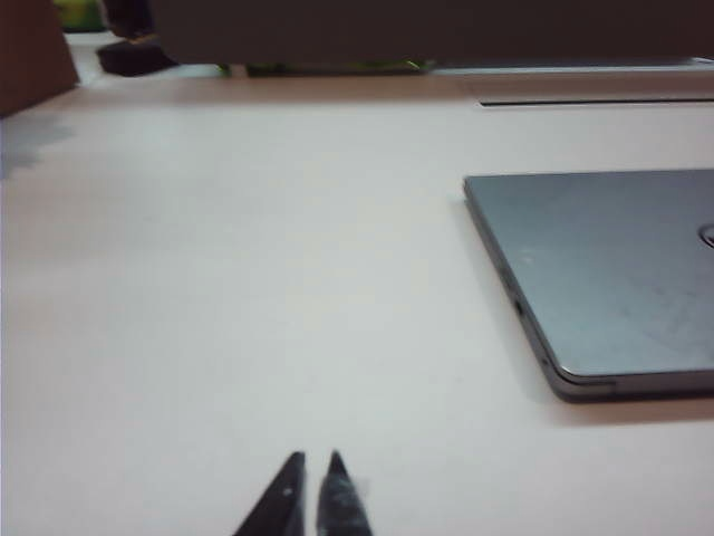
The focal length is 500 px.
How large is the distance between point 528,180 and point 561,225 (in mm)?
74

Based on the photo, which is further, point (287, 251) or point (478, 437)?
point (287, 251)

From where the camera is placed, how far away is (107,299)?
1.092ft

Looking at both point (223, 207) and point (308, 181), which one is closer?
point (223, 207)

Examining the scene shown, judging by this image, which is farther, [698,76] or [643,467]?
[698,76]

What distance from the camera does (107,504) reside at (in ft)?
0.73

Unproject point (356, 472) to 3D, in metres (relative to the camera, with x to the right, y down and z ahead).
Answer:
(-0.005, 0.093, 0.233)

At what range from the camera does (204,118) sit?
601mm

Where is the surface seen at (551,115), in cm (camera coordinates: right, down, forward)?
(22.0, -18.3, 60.6)

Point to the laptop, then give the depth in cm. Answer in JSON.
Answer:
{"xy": [602, 280], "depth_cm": 31.5}

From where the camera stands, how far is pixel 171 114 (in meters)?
0.61

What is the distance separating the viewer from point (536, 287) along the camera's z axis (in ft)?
1.02

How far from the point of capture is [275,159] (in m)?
0.51

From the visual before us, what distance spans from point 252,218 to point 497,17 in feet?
1.60

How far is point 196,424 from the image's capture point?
0.836 feet

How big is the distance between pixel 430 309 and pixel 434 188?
0.556ft

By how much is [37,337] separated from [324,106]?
434 millimetres

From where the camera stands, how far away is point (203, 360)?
290 mm
